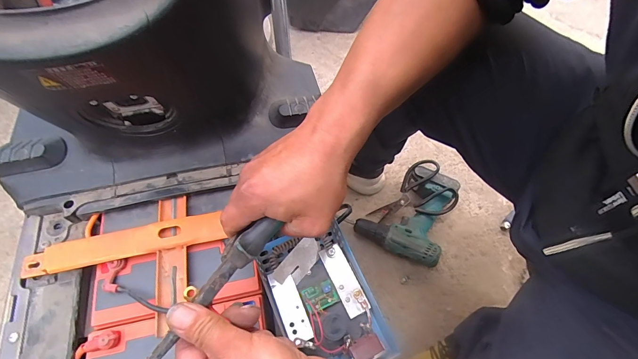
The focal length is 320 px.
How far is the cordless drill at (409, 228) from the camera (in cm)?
70.3
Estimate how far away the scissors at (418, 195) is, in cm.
72.0
